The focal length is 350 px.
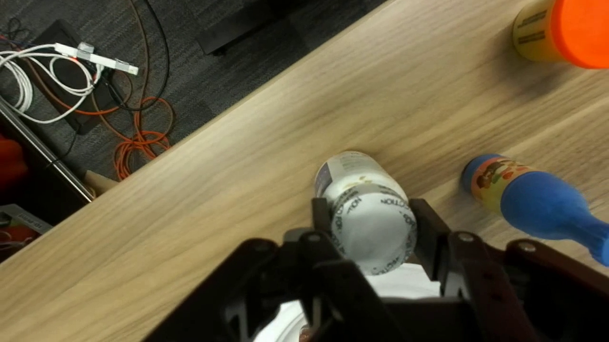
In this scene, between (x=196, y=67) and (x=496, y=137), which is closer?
(x=496, y=137)

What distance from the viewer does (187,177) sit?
244 millimetres

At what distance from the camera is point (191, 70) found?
1.282 meters

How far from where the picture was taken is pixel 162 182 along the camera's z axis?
9.65 inches

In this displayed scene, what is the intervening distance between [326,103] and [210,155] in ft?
0.284

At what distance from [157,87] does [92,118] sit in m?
0.286

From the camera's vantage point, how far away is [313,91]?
228 millimetres

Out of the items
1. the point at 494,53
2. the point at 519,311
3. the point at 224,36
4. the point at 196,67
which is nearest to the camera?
the point at 519,311

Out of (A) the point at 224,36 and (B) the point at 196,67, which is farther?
(B) the point at 196,67

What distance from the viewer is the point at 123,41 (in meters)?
1.263

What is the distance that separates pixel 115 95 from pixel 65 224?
1.226 metres

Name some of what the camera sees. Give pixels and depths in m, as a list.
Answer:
- blue bottle [538, 203]: 0.166 m
- orange lid [562, 33]: 0.167 m

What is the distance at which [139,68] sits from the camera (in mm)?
1285

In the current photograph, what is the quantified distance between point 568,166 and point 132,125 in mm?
1394

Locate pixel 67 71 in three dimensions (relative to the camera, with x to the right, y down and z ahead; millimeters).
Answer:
(-877, -372, 1283)

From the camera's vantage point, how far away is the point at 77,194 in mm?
1284

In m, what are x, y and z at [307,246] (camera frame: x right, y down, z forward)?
(0.001, 0.025, 0.120)

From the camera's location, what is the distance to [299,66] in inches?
8.84
